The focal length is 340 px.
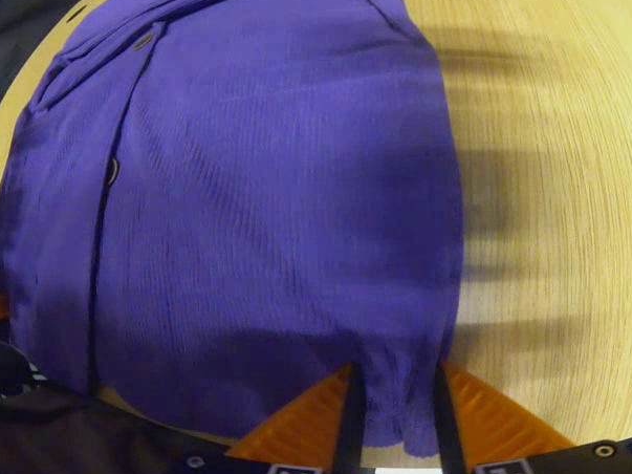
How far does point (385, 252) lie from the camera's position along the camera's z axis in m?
0.126

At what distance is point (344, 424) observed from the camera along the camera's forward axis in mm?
91

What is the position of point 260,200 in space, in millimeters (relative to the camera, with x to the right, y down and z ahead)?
(-24, -17, 141)

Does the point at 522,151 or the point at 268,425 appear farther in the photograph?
the point at 522,151

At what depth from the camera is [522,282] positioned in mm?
115

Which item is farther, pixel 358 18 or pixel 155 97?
pixel 155 97

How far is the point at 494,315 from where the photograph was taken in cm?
11.6

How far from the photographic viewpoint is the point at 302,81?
146 millimetres

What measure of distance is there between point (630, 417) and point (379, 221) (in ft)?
0.559

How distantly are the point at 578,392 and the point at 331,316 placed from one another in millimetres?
117

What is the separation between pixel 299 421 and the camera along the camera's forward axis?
0.308 feet

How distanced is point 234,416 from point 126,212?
4.98 inches

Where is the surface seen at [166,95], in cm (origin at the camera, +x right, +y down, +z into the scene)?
(-9.2, -9.1, 16.8)

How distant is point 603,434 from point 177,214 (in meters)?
0.240

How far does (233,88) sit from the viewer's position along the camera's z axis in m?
0.155

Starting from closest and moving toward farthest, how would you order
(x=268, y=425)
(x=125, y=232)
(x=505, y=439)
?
1. (x=505, y=439)
2. (x=268, y=425)
3. (x=125, y=232)

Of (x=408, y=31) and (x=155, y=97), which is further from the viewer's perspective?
(x=155, y=97)

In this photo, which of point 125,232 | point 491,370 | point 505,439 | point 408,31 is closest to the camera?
point 505,439

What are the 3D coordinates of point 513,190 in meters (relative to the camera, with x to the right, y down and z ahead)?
(0.080, -0.023, 0.121)

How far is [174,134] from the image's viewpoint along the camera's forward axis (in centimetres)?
15.8

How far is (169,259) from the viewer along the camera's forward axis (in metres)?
0.148

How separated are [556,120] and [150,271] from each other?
210mm
